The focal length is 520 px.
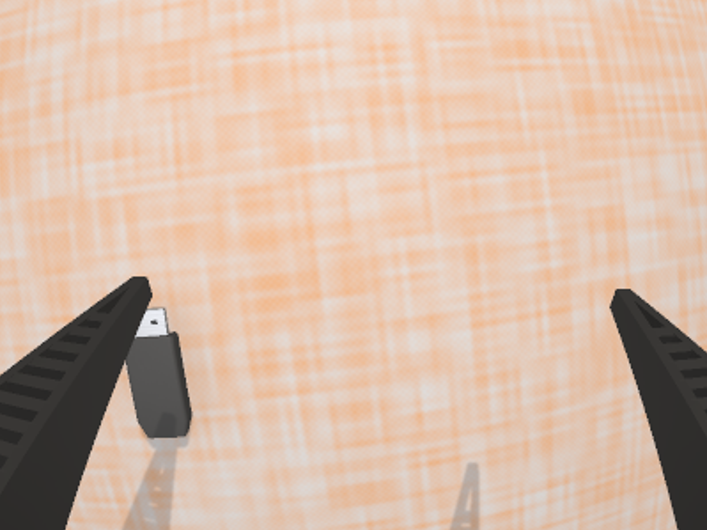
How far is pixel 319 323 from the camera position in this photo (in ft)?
0.563

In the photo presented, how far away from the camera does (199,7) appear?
16.0cm

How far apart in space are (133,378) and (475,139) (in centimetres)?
14.2

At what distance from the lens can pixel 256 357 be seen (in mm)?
171

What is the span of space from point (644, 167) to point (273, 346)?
0.153 metres

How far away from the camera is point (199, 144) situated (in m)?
0.164

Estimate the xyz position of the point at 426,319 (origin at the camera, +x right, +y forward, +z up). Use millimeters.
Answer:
(25, 174, -19)

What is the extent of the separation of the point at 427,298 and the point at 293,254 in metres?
0.047

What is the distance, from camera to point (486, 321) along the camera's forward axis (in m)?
0.176

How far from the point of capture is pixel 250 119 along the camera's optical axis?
165mm

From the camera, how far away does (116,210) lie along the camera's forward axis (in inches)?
6.45

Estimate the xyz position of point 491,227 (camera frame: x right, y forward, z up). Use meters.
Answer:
(0.048, 0.174, 0.012)

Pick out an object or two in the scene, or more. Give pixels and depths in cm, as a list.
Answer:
- plug [158, 378]: 16.1 cm

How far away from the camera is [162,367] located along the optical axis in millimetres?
160
